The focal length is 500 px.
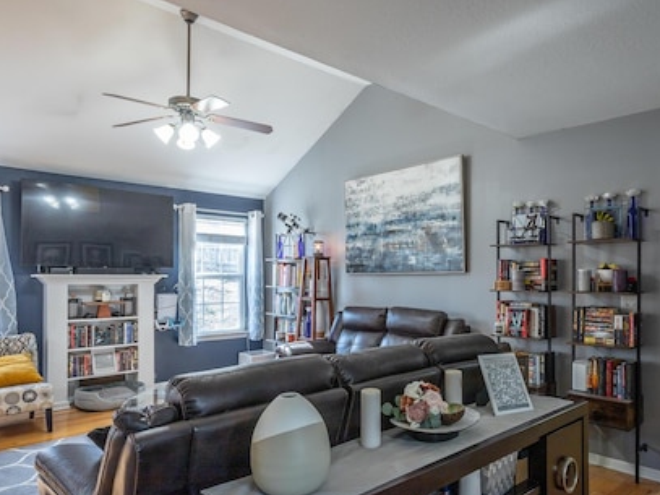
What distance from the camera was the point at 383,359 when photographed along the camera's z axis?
86.3 inches

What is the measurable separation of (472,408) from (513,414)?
0.60 ft

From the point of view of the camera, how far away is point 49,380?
16.8 ft

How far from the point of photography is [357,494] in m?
1.48

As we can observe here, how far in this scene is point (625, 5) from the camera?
206cm

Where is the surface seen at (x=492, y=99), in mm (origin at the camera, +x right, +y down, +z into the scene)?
(1038, -938, 3173)

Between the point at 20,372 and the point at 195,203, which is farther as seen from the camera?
the point at 195,203

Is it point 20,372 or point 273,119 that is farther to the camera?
point 273,119

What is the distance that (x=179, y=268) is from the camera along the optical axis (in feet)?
20.5

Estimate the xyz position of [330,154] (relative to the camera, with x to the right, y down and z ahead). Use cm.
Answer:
(1, -110, 606)

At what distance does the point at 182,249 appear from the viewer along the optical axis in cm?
619

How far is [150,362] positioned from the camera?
5.75 m

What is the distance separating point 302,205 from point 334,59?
3.84 meters

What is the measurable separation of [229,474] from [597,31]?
2.42 meters

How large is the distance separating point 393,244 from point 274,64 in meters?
2.12

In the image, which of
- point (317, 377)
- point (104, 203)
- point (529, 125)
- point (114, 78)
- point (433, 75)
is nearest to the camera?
point (317, 377)

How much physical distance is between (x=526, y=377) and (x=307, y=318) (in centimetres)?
306

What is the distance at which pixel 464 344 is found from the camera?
101 inches

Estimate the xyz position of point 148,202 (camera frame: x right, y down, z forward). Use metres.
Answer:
(-2.07, -0.51, 5.89)

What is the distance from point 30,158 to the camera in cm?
525

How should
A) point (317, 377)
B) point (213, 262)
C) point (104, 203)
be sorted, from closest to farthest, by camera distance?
point (317, 377) → point (104, 203) → point (213, 262)

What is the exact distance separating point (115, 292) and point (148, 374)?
0.98m
